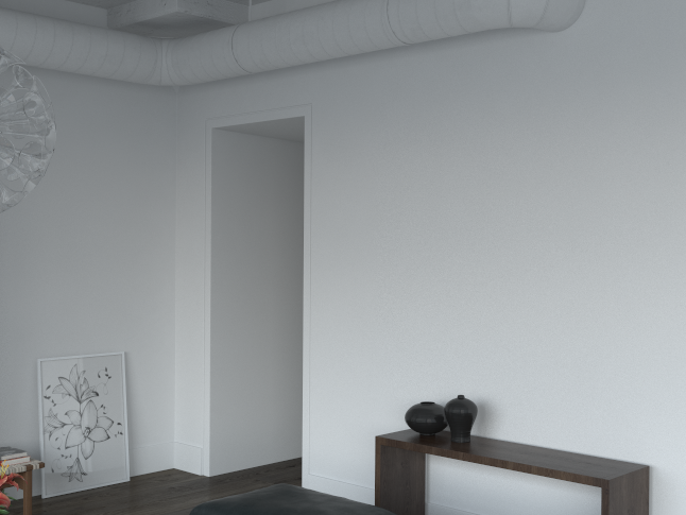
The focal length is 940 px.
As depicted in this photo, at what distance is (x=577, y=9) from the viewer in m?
4.53

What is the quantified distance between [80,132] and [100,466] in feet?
7.35

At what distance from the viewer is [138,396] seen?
263 inches

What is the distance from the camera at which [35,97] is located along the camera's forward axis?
2766mm

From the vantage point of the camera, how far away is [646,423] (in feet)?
14.2

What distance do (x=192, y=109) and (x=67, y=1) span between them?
3.59 feet

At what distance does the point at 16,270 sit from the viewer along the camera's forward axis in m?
6.03

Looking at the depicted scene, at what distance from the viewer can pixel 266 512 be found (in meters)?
4.06

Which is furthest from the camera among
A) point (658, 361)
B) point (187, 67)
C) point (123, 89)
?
point (123, 89)

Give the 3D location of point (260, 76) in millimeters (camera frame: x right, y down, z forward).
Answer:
(-542, -1193, 6243)

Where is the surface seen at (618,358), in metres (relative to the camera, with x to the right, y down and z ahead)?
(1.31, 0.48, 4.43)

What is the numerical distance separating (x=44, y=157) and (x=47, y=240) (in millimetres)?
3436

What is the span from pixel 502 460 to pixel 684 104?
1.83 metres

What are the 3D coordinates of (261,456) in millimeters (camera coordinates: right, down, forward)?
(-598, 1466, 6979)

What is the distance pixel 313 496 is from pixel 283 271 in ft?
9.86

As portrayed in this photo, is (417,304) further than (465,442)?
Yes

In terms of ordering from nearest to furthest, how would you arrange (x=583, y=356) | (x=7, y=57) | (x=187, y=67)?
(x=7, y=57) → (x=583, y=356) → (x=187, y=67)

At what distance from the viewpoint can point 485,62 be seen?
497 cm

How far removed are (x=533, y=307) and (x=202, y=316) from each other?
2.75m

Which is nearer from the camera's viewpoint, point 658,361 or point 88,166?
point 658,361

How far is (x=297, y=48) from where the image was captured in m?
5.40

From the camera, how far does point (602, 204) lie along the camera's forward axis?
449cm

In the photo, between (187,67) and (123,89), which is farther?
(123,89)
